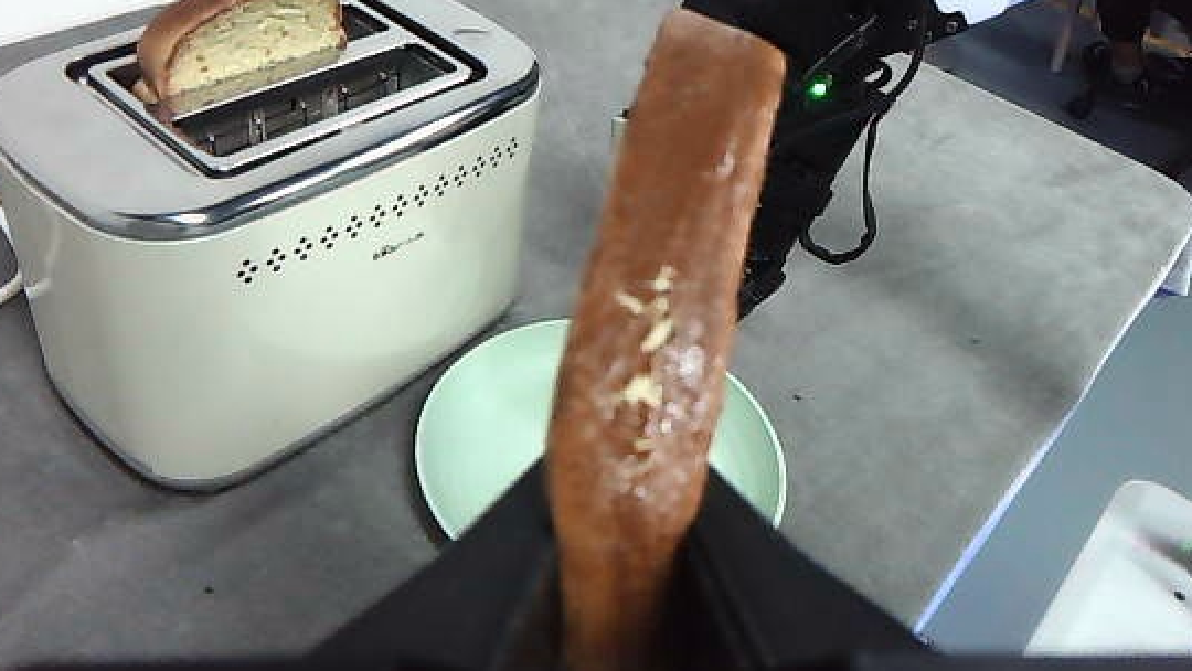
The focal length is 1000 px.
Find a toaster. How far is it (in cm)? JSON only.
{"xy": [252, 263], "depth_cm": 42.1}
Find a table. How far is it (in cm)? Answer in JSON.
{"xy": [956, 239], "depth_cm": 79.1}
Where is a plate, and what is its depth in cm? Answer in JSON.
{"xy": [475, 433], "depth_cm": 55.1}
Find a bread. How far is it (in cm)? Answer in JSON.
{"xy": [652, 371], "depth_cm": 9.4}
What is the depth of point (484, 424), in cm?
55.8
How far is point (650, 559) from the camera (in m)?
0.097
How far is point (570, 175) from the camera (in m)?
0.779
